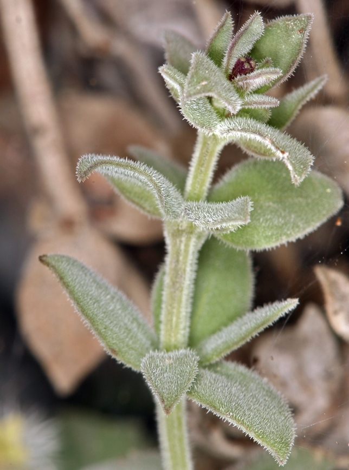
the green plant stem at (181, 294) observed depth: 7.2 cm
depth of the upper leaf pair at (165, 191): 6.6 cm
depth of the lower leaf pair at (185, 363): 6.8 cm
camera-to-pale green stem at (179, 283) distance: 7.2 cm
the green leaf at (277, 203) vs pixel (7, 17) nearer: the green leaf at (277, 203)
